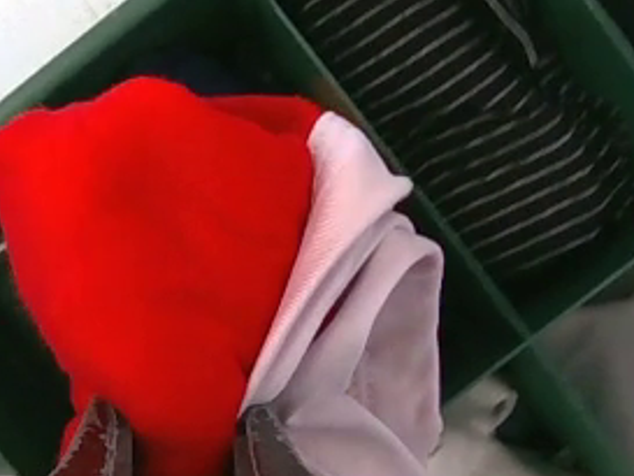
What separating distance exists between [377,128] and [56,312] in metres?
0.13

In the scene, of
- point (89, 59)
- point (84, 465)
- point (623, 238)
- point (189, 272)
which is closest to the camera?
point (84, 465)

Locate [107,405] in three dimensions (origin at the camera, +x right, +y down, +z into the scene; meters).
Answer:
(-0.028, 0.023, 0.119)

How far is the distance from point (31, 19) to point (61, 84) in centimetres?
8.8

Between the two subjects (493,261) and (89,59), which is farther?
(493,261)

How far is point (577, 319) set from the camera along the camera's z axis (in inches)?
9.80

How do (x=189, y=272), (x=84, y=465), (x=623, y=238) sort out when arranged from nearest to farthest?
(x=84, y=465)
(x=189, y=272)
(x=623, y=238)

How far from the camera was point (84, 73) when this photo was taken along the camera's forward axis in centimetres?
19.9

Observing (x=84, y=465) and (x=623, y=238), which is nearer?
(x=84, y=465)

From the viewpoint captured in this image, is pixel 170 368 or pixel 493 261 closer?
pixel 170 368

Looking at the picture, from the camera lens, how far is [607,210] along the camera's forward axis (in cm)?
23.8

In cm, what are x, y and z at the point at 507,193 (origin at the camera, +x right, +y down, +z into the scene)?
(4.6, -1.0, 23.5)

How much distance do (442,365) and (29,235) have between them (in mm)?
130

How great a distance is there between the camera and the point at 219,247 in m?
0.13

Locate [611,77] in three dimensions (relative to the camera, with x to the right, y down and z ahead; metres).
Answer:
(0.070, -0.038, 0.233)

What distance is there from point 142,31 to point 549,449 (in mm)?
169

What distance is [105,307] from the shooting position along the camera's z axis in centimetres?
12.1

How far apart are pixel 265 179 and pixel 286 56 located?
0.10m

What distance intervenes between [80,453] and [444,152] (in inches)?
5.84

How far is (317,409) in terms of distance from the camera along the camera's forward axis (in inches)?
5.38

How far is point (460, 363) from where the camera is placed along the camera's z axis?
0.23m

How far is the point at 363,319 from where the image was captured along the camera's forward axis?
5.58 inches

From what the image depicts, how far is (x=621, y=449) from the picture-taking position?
0.803 ft
